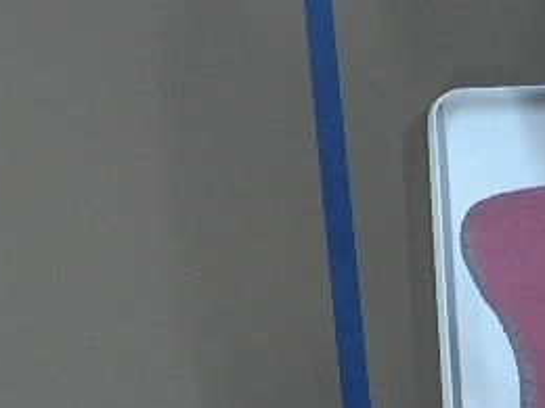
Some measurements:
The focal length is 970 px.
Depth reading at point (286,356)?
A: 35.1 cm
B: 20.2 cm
A
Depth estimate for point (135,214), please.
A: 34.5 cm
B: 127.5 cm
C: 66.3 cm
A
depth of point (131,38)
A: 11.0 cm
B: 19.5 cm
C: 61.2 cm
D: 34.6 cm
D
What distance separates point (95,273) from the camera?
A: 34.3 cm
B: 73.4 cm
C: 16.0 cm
A
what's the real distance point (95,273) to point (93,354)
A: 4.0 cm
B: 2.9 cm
B
